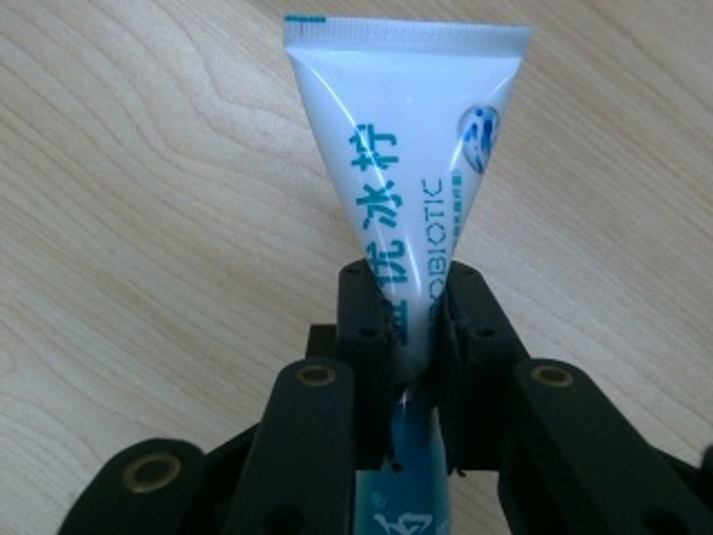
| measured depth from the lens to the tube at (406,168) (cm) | 8.2 |
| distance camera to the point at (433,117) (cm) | 8.1 |
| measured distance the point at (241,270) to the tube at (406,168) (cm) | 9.8 |
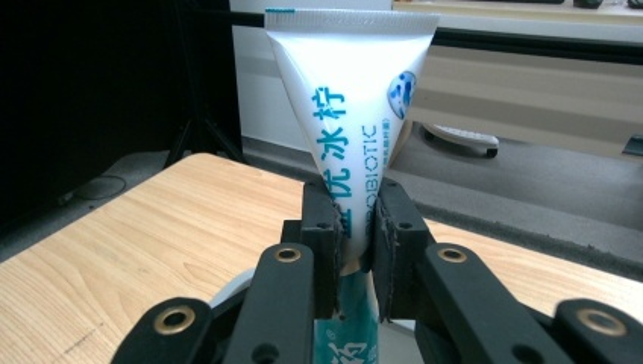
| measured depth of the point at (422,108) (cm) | 132.2 |
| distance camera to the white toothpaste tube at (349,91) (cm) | 8.3 |
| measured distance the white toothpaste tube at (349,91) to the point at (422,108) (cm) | 133.0 |
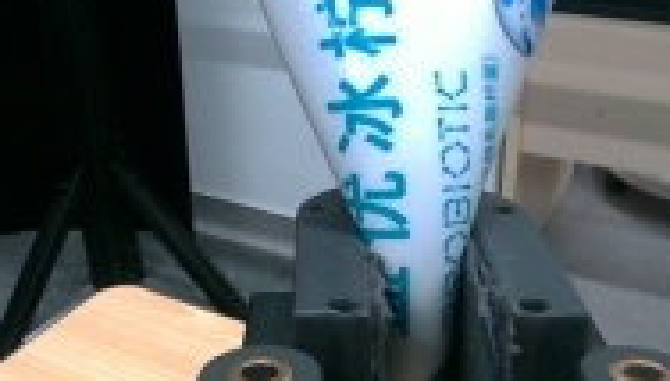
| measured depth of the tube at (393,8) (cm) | 8.3 |
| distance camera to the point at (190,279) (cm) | 170.9 |
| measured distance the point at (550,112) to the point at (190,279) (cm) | 84.2 |
